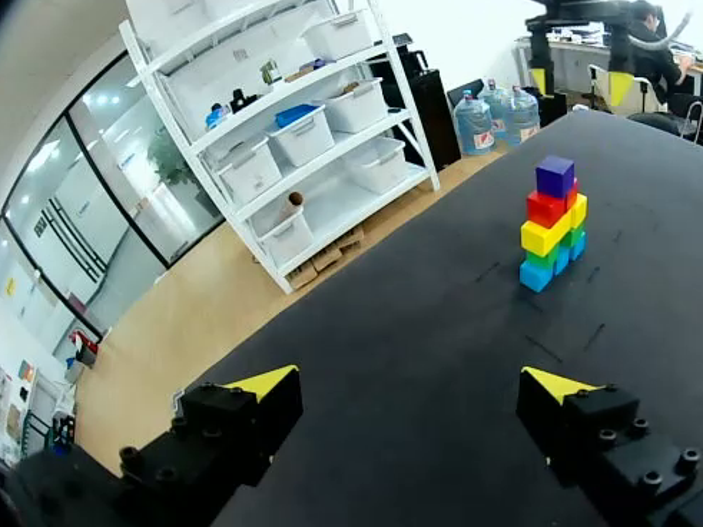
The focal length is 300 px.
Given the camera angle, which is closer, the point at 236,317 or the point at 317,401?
the point at 317,401

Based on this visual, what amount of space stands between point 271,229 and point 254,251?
14.5 centimetres

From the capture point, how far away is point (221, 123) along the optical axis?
3.912 feet

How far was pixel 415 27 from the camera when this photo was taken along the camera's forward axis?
1644mm

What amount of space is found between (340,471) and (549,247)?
32.7 centimetres

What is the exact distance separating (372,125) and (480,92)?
3.639ft

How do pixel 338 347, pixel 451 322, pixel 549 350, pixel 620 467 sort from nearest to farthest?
pixel 620 467, pixel 549 350, pixel 451 322, pixel 338 347

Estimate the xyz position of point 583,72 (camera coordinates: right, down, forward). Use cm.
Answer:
(206.9, -184.9, 176.7)

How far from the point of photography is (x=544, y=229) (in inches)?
10.19

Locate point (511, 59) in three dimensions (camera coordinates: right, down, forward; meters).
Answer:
(1.329, -1.847, 1.947)

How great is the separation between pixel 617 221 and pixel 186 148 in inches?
57.94

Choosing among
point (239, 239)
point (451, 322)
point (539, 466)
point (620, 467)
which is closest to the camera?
point (620, 467)

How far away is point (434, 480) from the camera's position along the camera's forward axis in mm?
222

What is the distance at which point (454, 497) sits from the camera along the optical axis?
201 mm

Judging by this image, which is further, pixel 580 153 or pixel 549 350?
pixel 580 153

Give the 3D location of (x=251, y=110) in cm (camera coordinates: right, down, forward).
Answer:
(-49.5, -69.6, 122.8)

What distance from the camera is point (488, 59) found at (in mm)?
1914

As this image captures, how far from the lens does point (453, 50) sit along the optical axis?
1.807 metres

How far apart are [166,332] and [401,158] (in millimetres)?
2127

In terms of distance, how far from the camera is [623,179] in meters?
0.348

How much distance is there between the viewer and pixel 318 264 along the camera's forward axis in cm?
170.8

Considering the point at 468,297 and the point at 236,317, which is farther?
the point at 236,317

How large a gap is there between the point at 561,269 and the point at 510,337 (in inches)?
4.57
